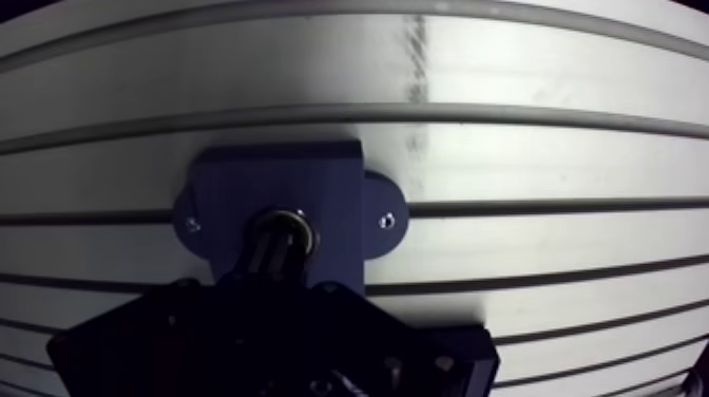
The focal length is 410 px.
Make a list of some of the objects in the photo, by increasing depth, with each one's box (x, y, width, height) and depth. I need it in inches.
- metal ring: [258, 209, 60, 47], 6.9 in
- dark blue mounting block: [174, 141, 234, 154], 7.0 in

